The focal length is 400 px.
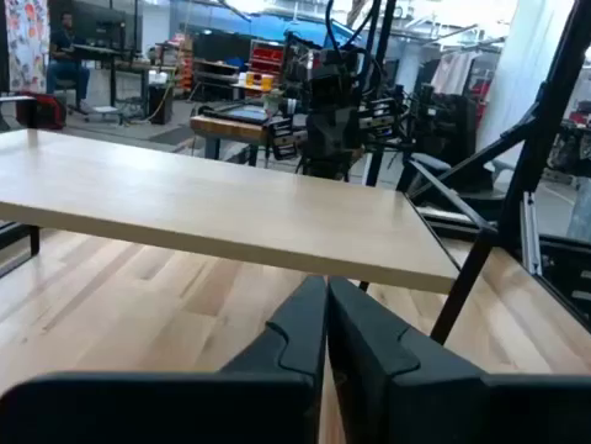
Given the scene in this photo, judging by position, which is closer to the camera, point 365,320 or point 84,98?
point 365,320

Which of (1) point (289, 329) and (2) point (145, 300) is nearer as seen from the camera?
(1) point (289, 329)

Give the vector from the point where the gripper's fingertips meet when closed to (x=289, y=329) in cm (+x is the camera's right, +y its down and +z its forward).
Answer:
(-1.1, -0.1, -3.8)

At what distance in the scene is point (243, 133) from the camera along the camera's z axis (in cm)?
175.5

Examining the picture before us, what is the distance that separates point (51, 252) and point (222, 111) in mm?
1631

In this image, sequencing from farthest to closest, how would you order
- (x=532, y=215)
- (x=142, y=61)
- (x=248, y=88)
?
(x=142, y=61)
(x=248, y=88)
(x=532, y=215)

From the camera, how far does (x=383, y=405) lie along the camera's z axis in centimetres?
6.1

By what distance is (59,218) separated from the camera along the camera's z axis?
0.24 metres

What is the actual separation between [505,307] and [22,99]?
0.61 meters

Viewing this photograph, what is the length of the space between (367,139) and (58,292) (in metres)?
0.44

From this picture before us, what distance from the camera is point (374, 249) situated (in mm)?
261

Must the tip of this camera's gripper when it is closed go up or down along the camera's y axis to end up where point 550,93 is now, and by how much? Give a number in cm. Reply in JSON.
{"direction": "up", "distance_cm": 23.5}

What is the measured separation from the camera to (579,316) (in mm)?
519

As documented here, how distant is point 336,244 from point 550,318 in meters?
0.40

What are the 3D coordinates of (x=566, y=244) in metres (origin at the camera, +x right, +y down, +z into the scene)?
(0.527, 0.044, 0.765)

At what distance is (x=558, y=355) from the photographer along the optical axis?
16.79 inches

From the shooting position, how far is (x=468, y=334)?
1.442 feet

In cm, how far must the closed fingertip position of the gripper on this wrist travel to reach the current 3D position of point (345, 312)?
2.7

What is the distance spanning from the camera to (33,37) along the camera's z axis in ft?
15.28

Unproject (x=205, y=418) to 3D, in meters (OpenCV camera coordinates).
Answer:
(-0.008, 0.017, 0.035)

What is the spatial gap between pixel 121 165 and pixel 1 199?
0.11 meters

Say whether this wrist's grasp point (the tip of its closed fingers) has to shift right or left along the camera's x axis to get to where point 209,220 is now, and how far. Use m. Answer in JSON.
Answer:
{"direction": "left", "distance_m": 0.067}

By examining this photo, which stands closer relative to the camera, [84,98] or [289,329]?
[289,329]

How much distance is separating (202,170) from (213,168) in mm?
17

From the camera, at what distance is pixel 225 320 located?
0.40 metres

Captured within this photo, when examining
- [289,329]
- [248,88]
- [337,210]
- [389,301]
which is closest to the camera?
[289,329]

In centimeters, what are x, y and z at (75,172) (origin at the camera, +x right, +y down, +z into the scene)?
(-17.3, -3.9, 31.1)
